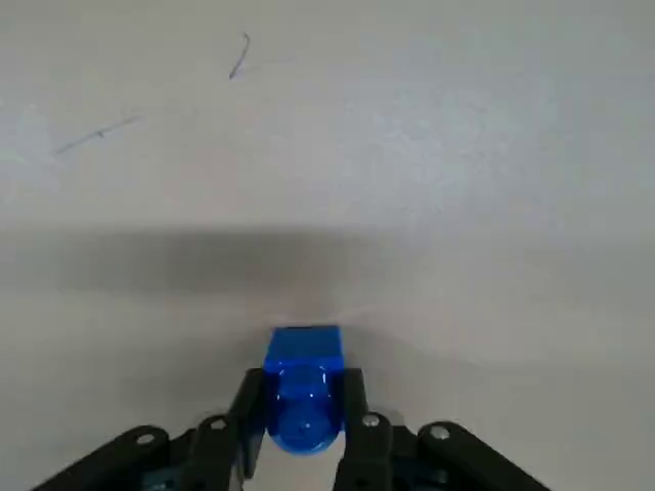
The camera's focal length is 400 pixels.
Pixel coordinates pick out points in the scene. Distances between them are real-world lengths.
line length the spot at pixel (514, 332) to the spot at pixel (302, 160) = 0.13m.
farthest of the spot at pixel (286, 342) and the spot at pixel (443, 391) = The spot at pixel (443, 391).
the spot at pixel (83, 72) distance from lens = 0.18m.
